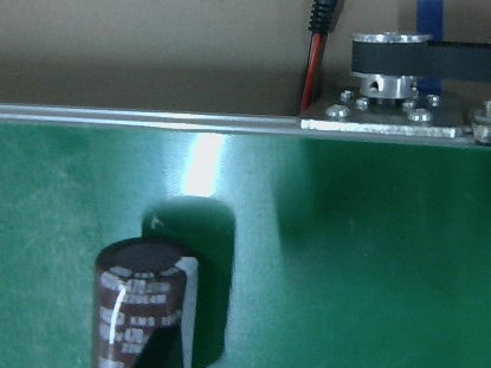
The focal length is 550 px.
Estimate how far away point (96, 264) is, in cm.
16.8
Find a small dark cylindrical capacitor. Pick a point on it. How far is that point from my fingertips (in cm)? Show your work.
Where the fingertips would meet: pixel (347, 334), depth ≈ 16.0 cm
Small dark cylindrical capacitor: pixel (146, 277), depth ≈ 15.9 cm
Ahead = object depth - fingertip depth = 15.9 - 16.0 = -0.1 cm
Right of the fingertips ≈ -5.9 cm
Down from the fingertips ≈ -1.7 cm
Straight-line distance = √(ahead² + right² + down²) = √((-0.1)² + (-5.9)² + (-1.7)²) = 6.1 cm
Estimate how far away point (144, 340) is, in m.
0.161
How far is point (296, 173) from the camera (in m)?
0.164
